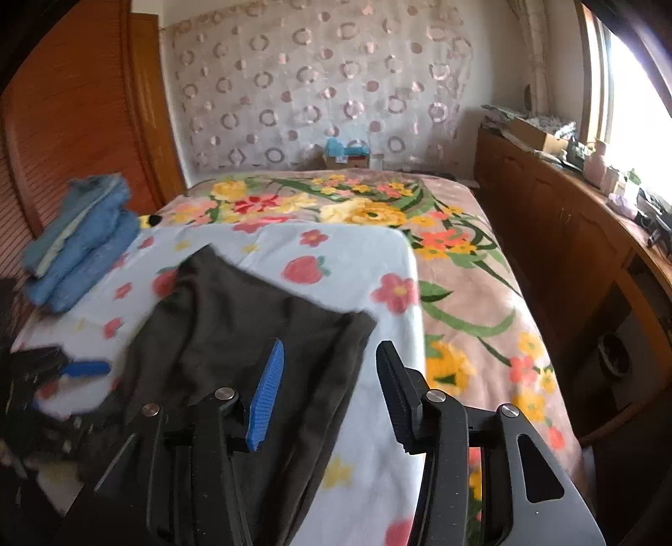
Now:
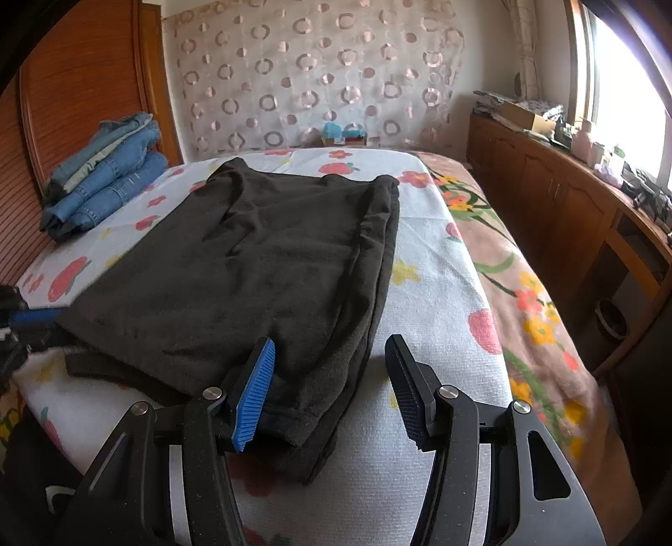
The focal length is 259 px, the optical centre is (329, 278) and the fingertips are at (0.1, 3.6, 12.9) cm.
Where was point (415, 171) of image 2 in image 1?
[397, 275]
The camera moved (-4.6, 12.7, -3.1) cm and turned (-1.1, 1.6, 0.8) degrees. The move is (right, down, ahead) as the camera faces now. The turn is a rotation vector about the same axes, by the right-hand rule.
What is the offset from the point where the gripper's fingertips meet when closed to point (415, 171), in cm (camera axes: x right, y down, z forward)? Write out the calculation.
Same point in image 1: (397, 275)
Lens distortion: too large to triangulate
Estimated depth ≈ 29.9 cm
Right of the camera ≈ 11.0 cm
Down from the camera ≈ -13.7 cm
Offset = (right, down, depth) − fingertips = (11.0, -13.7, 29.9) − (0.1, 3.6, 12.9) = (10.9, -17.3, 17.0) cm
Would the fingertips close on that exact spot? no
